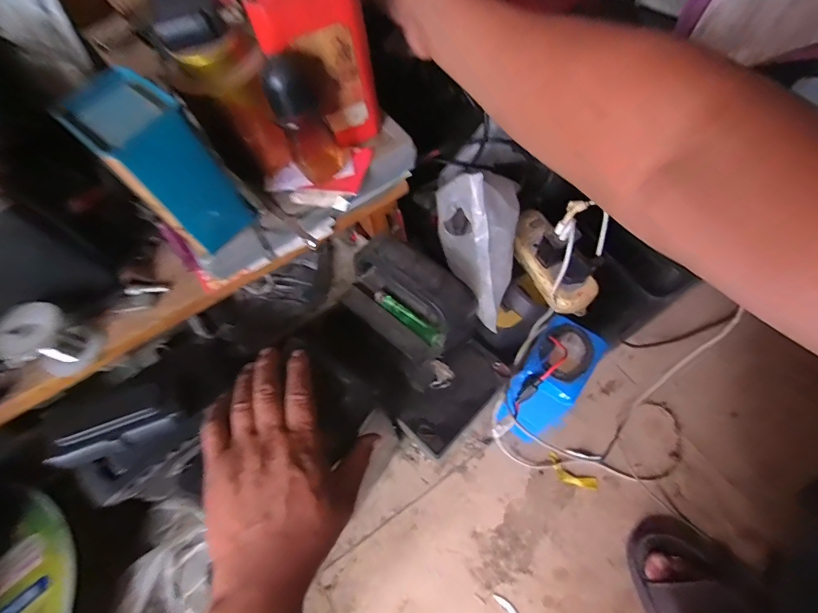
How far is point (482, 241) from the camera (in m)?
0.375
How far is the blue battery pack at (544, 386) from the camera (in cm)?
46.2
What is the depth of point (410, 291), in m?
0.374
